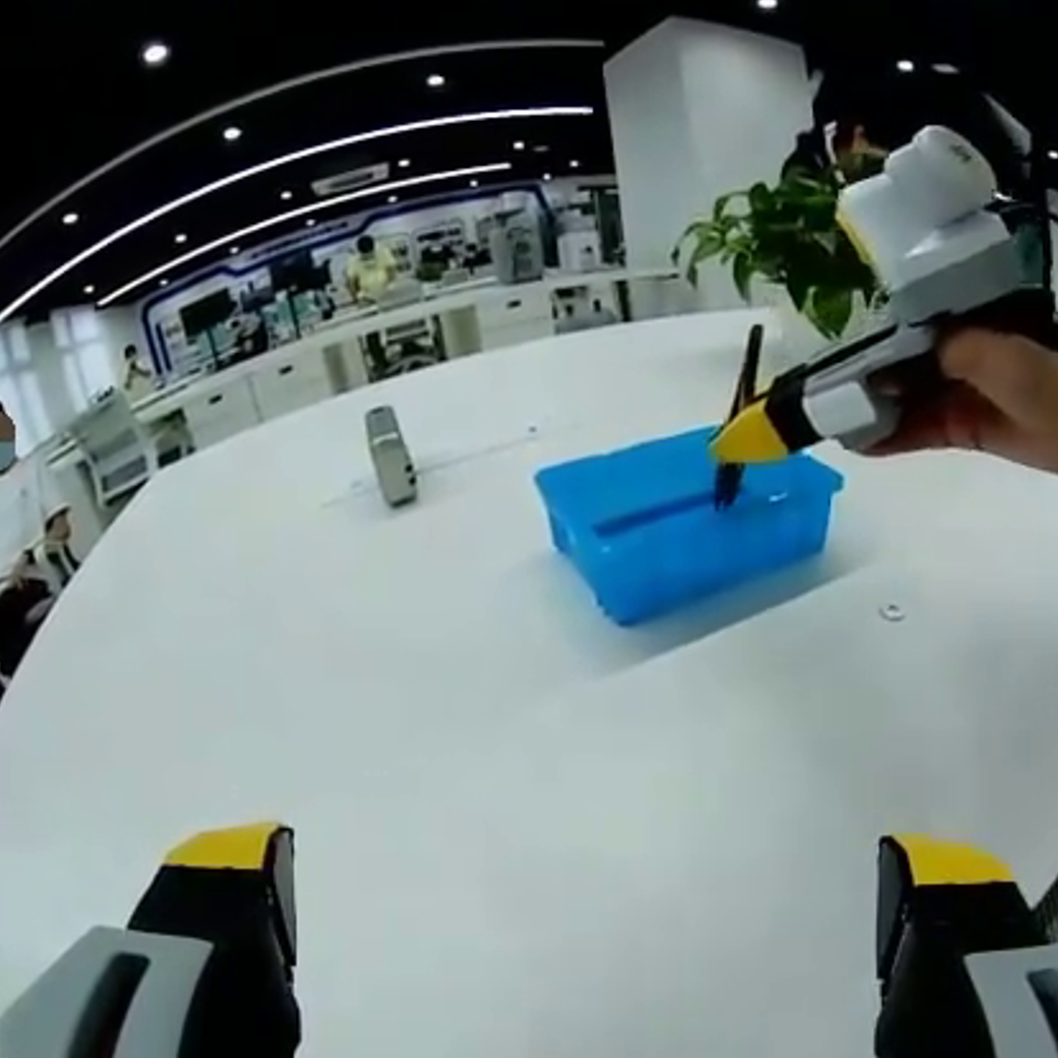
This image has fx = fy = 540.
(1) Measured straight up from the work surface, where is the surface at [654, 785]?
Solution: roughly 0.0 centimeters
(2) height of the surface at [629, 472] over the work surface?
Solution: roughly 3.8 centimeters
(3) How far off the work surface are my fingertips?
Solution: roughly 8.5 centimeters
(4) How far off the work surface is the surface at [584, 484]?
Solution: roughly 3.8 centimeters
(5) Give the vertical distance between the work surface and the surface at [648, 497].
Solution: roughly 1.5 centimeters
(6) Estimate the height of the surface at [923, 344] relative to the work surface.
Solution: roughly 15.9 centimeters
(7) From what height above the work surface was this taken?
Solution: roughly 20.0 centimeters
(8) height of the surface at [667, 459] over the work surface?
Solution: roughly 3.9 centimeters
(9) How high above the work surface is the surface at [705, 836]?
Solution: roughly 0.0 centimeters
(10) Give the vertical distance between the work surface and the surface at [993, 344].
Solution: roughly 16.4 centimeters
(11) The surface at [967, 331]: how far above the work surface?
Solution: roughly 16.7 centimeters
